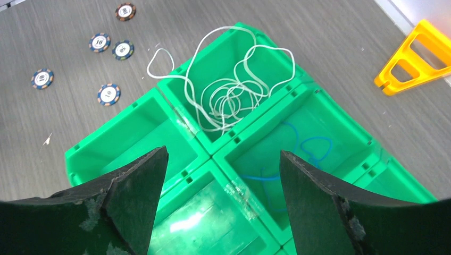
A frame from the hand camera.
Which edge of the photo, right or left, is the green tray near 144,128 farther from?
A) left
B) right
B
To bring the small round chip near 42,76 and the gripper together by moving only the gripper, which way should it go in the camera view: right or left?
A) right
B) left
B
